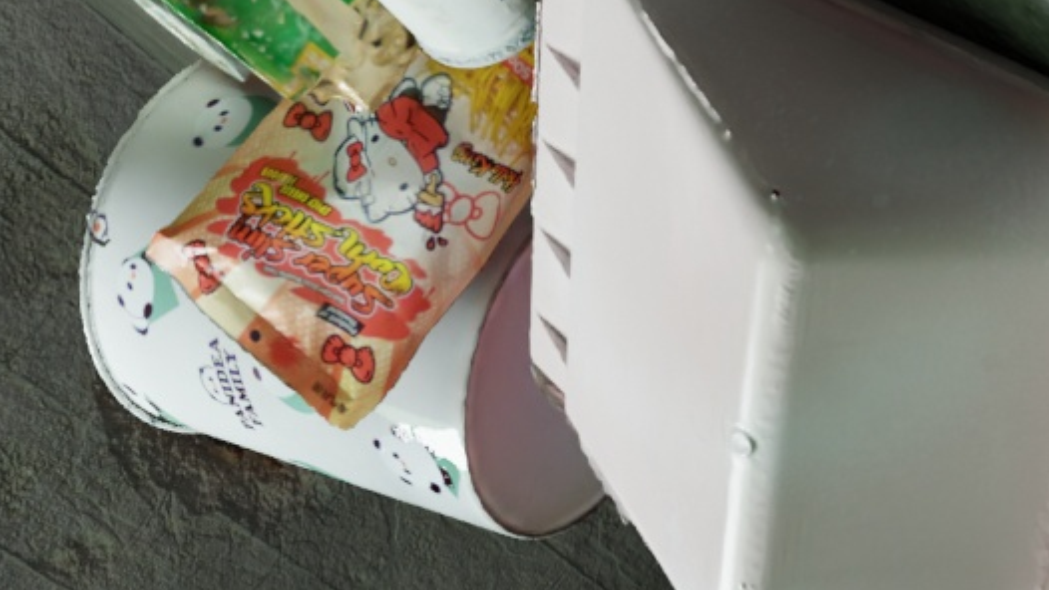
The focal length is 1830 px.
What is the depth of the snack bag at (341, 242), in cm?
83.2
